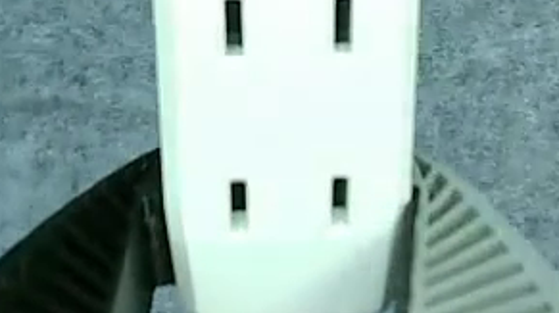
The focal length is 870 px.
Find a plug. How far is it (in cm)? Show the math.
Location: (283, 12)
Edge pixels: (162, 132), (412, 132)
Size in pixels = 412 - 162 = 250 px
Real size ~ 3.2 cm
Depth = focal length * real size / size in pixels = 870 * 3.2 / 250 = 11.1 cm
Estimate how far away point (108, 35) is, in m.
0.204
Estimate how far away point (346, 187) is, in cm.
11.4
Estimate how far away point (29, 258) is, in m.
0.103
